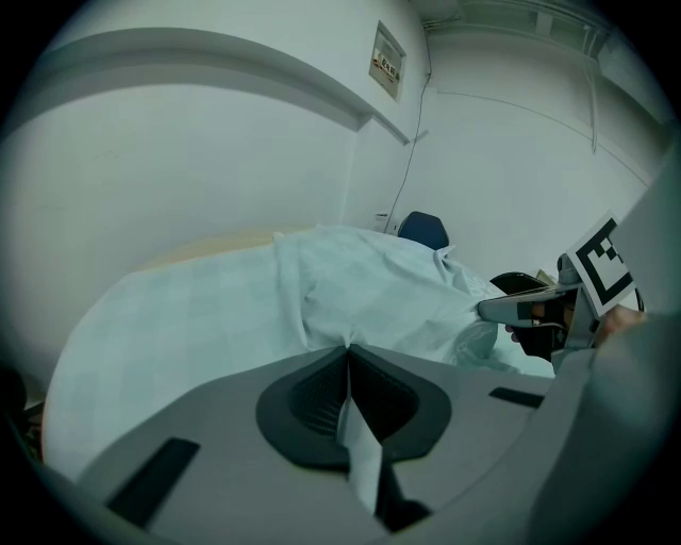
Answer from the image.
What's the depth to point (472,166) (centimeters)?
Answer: about 102.1 centimeters
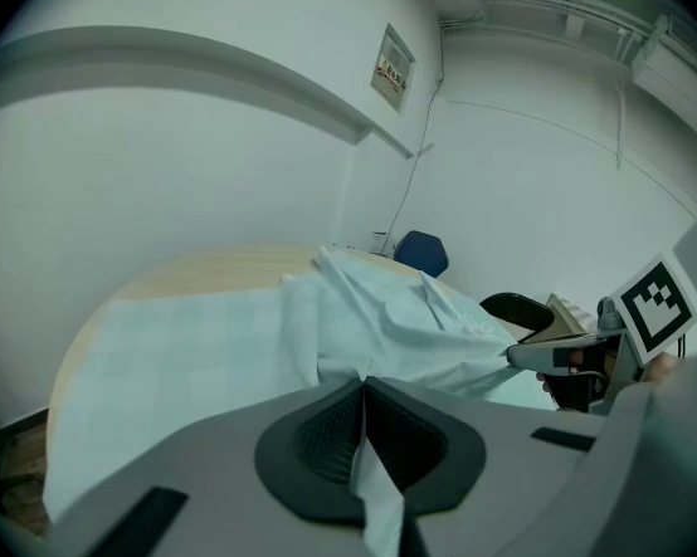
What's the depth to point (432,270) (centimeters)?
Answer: about 137.2 centimeters
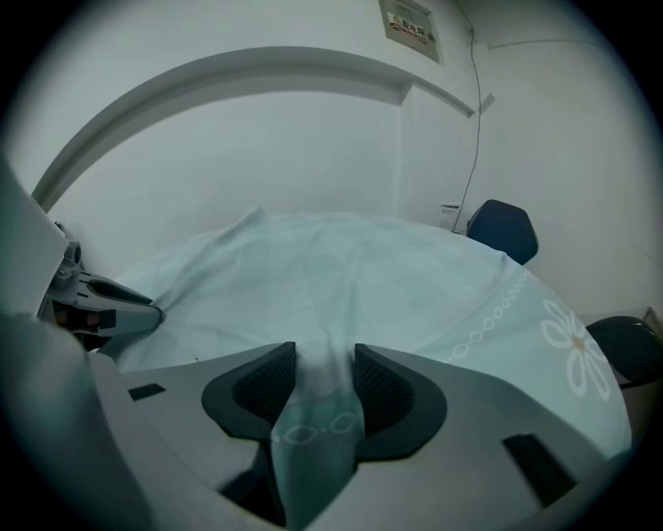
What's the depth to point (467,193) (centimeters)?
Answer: about 84.5 centimeters
